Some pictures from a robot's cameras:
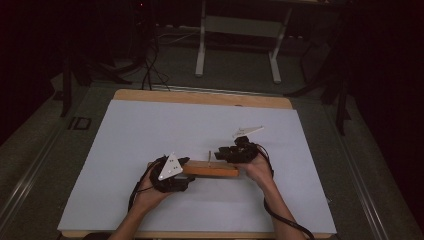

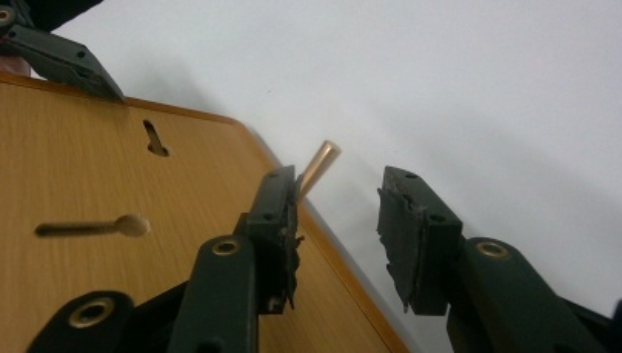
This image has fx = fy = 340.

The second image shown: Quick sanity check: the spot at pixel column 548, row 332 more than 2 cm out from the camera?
Yes
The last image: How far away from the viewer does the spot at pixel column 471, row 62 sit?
19.5 cm
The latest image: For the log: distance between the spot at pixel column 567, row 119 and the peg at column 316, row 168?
12.3 cm
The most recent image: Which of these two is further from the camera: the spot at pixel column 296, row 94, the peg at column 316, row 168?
The spot at pixel column 296, row 94
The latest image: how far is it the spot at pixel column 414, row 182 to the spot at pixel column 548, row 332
4.4 cm
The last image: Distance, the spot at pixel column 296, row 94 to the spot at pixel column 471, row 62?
10.6 cm
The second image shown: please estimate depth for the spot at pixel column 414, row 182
8.3 cm
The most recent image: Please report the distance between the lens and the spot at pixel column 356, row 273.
14.9 cm
